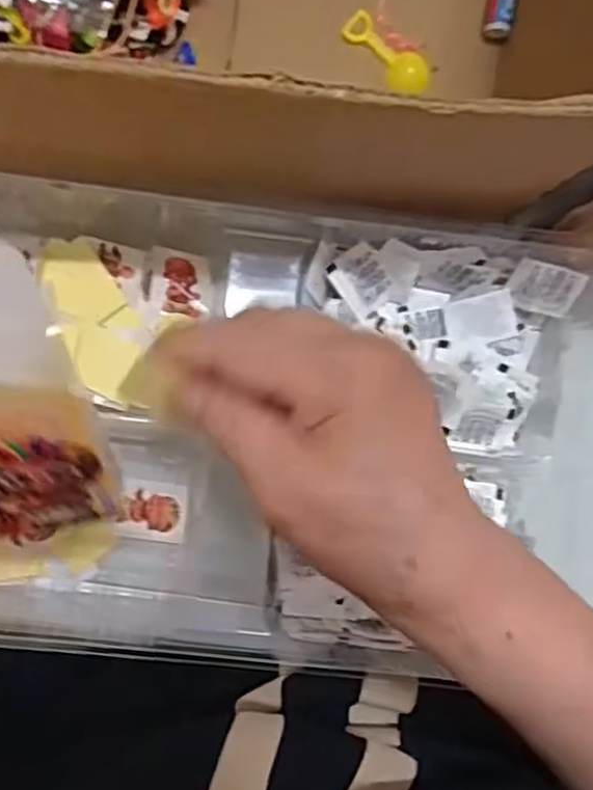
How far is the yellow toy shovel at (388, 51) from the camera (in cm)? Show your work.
Edges: (353, 13), (425, 93)
Real size ~ 5.2 cm
Apparent size = sqrt((425 - 353)**2 + (93 - 13)**2) = 108 px
Focal length ~ 720 px
Depth = focal length * real size / apparent size = 720 * 5.2 / 108 = 34.7 cm
